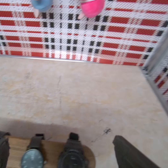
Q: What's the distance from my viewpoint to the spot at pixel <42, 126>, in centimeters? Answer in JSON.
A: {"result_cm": 31.0}
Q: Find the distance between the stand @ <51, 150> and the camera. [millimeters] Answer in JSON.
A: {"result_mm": 200}
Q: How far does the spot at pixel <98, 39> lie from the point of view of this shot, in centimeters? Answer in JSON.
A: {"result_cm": 52.5}
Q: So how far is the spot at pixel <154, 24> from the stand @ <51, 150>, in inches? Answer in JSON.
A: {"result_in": 21.9}
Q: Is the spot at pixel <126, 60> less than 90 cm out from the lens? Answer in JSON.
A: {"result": true}
